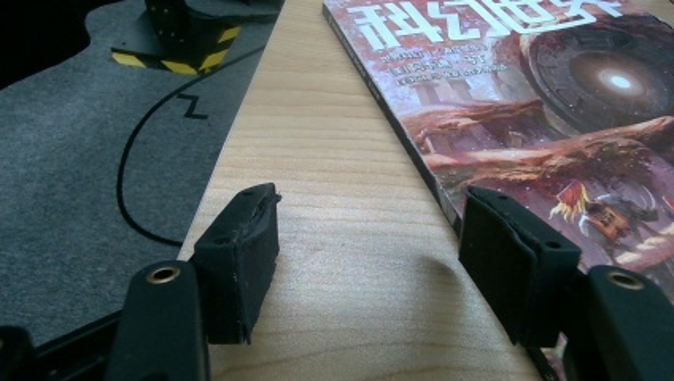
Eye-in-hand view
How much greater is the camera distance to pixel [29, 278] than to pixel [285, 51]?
549 mm.
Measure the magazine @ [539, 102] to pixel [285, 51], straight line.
122 mm.
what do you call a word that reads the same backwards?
A palindrome
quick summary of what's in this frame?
Two black gripper fingers are over a light wood tabletop with a colorful magazine with Chinese lettering on the right, and grey carpet with a black cable and a yellow-and-black striped base on the left.
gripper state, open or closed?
Open
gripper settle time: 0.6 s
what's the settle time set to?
The gripper settle time is 0.6 s.
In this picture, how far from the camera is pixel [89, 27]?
1225 mm.
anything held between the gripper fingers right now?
Nothing between the fingers
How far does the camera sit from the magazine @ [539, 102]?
158 mm.
